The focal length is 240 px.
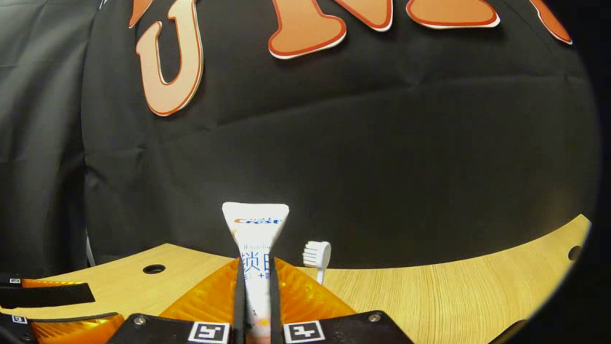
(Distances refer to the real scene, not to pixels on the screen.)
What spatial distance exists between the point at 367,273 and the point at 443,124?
0.849 ft

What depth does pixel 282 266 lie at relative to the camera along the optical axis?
5.12 inches

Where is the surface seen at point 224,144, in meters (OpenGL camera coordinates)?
(-0.134, 0.052, -0.370)

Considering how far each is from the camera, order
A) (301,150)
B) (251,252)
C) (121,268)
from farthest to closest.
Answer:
(121,268)
(301,150)
(251,252)

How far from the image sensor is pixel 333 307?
0.088 meters

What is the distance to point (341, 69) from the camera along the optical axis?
10.38 inches

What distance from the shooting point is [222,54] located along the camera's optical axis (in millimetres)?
321

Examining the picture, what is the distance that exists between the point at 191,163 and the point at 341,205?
0.296 meters

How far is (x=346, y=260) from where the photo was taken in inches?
13.12

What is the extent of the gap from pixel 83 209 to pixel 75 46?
695 mm

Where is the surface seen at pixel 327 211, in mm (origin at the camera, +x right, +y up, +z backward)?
(32, -62, -325)

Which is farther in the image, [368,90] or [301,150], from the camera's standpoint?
[301,150]

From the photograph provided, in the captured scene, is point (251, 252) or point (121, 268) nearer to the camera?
point (251, 252)

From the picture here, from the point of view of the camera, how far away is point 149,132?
464 mm

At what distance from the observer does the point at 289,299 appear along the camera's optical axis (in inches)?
3.74

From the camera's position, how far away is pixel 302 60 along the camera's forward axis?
0.278 metres

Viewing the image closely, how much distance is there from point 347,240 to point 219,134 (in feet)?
0.916
